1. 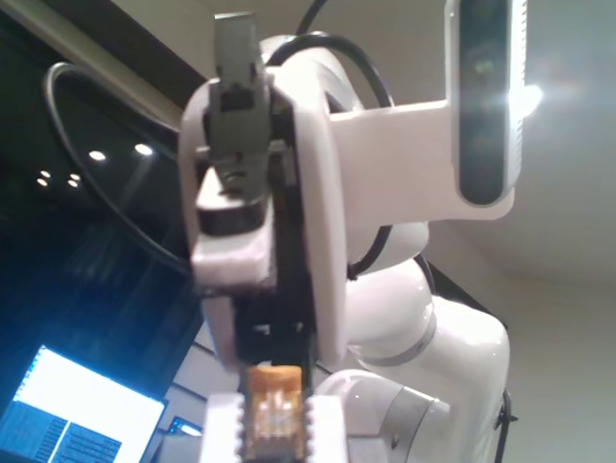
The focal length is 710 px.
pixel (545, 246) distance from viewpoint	3.26m
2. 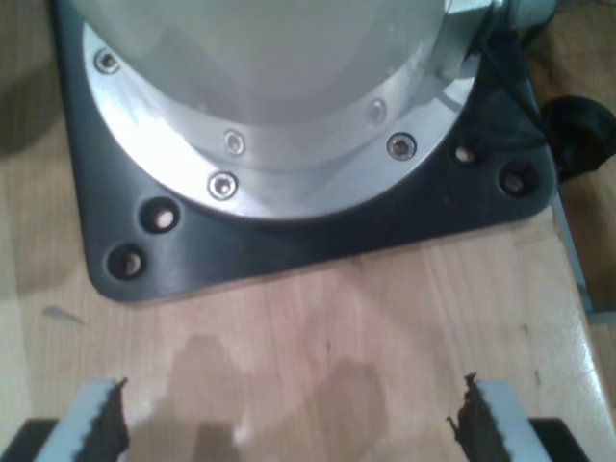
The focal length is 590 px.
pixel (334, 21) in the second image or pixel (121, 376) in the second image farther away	pixel (121, 376) in the second image
